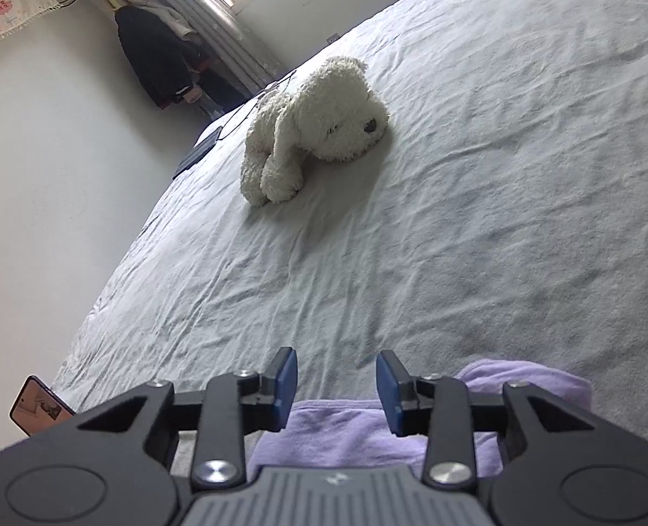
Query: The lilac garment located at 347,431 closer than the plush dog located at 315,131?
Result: yes
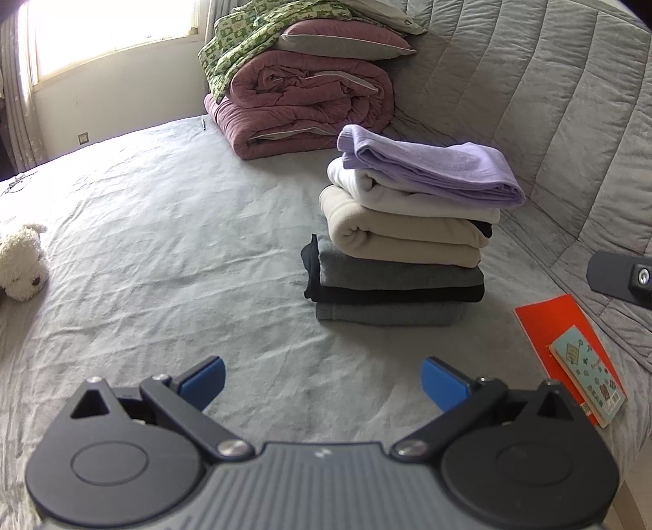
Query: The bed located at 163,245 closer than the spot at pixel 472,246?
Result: no
